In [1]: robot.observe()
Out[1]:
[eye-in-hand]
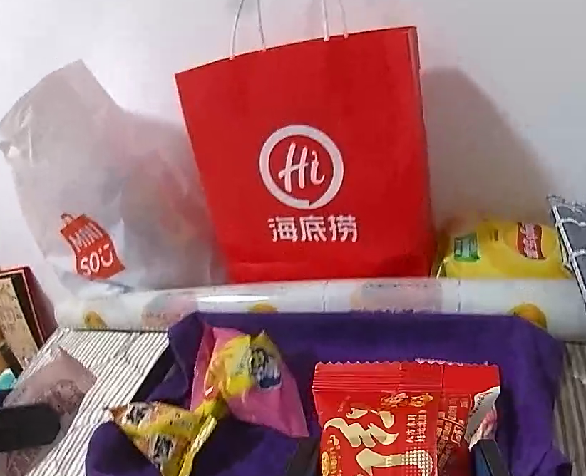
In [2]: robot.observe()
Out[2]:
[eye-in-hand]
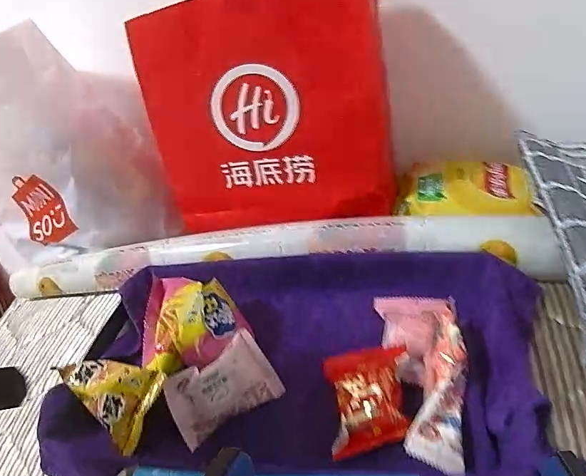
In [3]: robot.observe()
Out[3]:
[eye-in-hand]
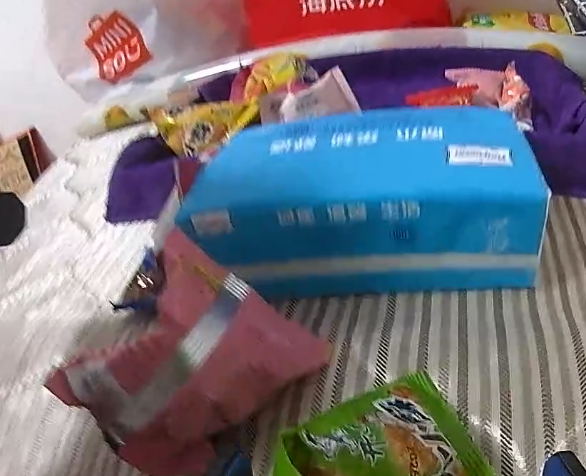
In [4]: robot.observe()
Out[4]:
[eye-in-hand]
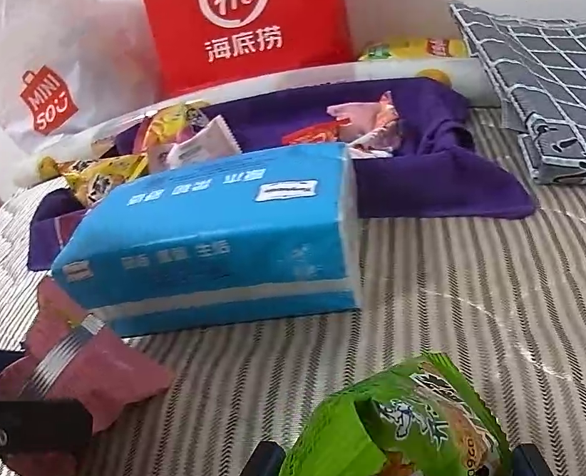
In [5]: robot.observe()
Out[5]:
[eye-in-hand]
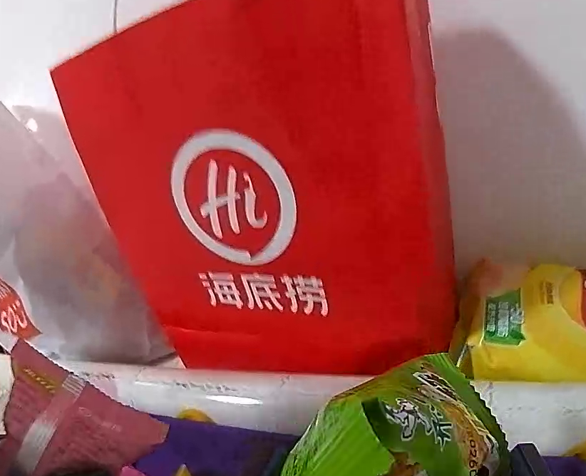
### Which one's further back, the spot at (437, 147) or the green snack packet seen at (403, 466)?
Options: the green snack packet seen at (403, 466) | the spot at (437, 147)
the spot at (437, 147)

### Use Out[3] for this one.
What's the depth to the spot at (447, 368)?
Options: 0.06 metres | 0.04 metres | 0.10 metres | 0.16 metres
0.16 metres

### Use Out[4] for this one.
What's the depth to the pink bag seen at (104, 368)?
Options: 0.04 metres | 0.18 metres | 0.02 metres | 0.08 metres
0.18 metres

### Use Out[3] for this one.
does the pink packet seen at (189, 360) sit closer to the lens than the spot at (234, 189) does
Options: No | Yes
Yes

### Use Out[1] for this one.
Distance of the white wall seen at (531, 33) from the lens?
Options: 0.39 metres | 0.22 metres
0.39 metres

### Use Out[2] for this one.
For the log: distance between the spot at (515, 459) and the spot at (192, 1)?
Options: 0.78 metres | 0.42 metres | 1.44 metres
0.42 metres

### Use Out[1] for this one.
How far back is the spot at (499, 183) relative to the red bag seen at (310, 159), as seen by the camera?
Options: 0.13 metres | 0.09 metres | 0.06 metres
0.06 metres

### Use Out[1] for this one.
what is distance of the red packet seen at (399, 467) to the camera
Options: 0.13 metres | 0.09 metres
0.09 metres

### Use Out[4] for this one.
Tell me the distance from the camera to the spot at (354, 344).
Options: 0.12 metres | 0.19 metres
0.19 metres

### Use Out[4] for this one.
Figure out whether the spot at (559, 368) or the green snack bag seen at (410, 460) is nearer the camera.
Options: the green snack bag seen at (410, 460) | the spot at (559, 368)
the green snack bag seen at (410, 460)

